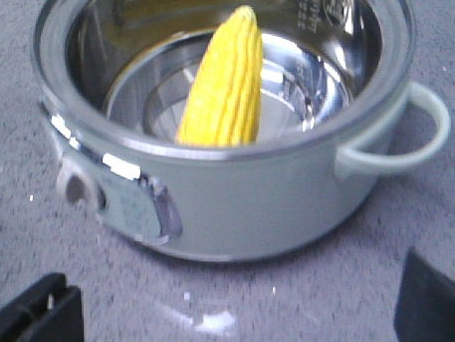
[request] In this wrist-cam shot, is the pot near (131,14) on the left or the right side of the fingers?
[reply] left
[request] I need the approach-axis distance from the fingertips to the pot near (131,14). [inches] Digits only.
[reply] 11.8
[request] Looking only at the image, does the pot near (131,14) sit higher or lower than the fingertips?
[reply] higher
